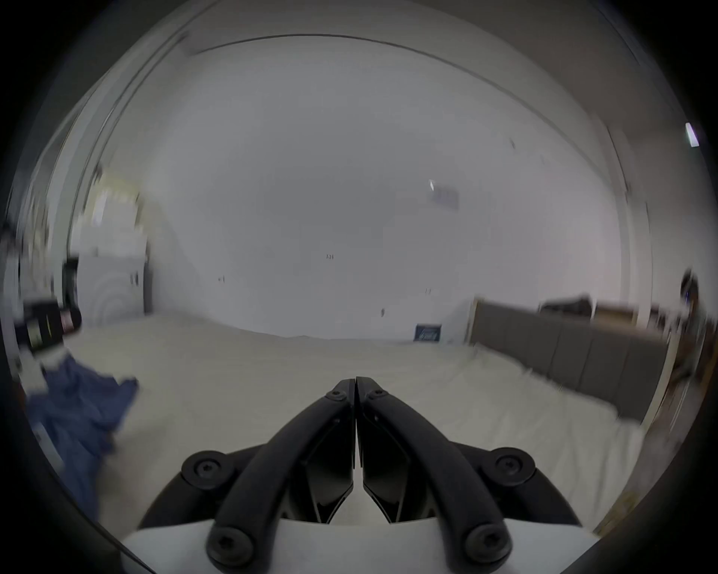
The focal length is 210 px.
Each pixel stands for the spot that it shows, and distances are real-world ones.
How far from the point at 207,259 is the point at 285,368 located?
0.88 m

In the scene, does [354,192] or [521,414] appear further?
[354,192]

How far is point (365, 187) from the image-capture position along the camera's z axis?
3.826 feet

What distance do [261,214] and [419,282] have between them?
101.2 cm

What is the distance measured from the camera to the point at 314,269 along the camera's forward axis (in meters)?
1.17

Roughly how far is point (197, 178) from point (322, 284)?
3.678 feet

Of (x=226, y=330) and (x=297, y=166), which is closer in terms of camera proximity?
(x=226, y=330)

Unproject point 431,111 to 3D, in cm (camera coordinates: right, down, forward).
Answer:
(54.1, -132.4, 117.5)

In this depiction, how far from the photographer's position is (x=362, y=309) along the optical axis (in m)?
1.22

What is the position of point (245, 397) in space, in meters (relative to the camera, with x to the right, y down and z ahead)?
(-0.317, 0.306, 0.489)

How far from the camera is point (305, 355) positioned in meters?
0.85

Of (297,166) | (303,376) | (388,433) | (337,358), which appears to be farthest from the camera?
(297,166)

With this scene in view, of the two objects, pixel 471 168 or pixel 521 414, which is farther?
pixel 471 168

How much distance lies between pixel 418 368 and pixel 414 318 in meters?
0.52

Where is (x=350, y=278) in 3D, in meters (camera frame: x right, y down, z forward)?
(-0.049, -0.049, 1.196)

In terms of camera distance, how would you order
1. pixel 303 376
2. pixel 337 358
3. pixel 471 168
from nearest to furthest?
pixel 303 376
pixel 337 358
pixel 471 168

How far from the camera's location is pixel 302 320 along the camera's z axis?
3.850 feet

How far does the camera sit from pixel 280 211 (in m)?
1.11

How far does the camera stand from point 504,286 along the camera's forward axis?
1350mm

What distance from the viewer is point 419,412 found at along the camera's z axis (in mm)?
494

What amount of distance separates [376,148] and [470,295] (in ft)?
3.73

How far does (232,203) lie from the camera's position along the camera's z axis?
106.5 centimetres

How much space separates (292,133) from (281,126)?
107 millimetres
